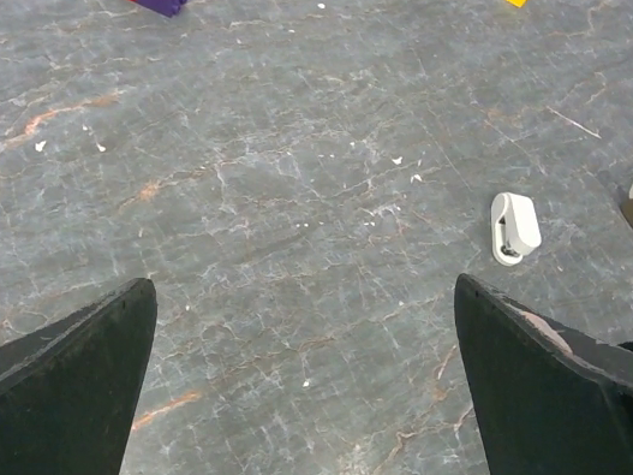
How far from the camera would you say the spot at (442, 309) is?
Estimated at 44.5 centimetres.

Report the point-to-point distance between the spot at (377, 188) and the spot at (281, 48).
Just about 17.7 centimetres.

Do you think the spot at (333, 238) or the spot at (465, 164) is closer to the camera?
Pretty sure it's the spot at (333, 238).

So how far away from us is the spot at (419, 75) in this picture?
Approximately 55.0 centimetres.

The spot at (281, 48) or the spot at (65, 159), farther from camera?
The spot at (281, 48) is farther.

